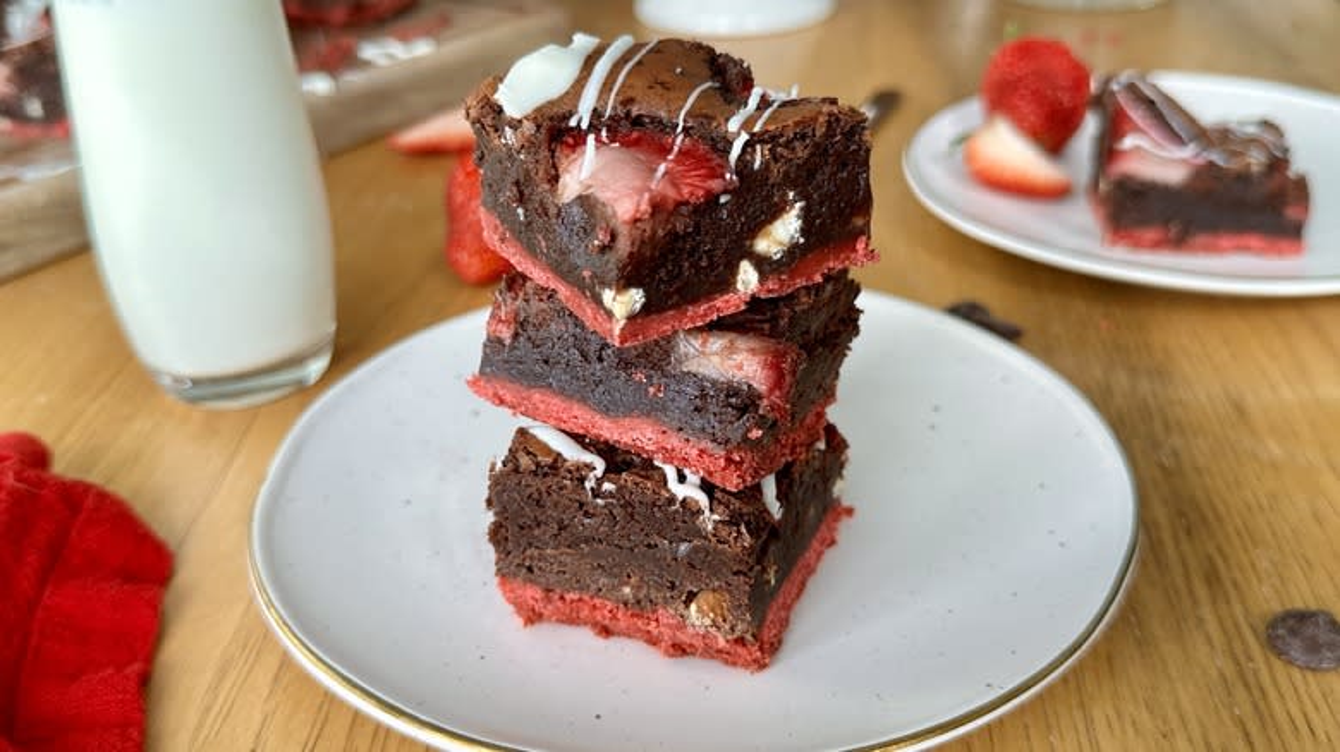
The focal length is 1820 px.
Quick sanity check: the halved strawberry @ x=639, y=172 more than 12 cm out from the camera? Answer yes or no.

yes

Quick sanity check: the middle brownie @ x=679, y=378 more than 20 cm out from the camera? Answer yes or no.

yes

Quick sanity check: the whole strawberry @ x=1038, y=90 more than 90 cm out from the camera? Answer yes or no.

no

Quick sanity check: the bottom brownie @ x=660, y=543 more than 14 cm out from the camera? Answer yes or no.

yes

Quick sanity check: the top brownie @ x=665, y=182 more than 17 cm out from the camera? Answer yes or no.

yes

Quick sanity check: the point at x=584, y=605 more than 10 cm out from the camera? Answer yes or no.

yes

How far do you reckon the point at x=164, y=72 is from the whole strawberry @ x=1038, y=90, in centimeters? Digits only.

24.0

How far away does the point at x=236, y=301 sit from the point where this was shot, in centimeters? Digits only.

38.4

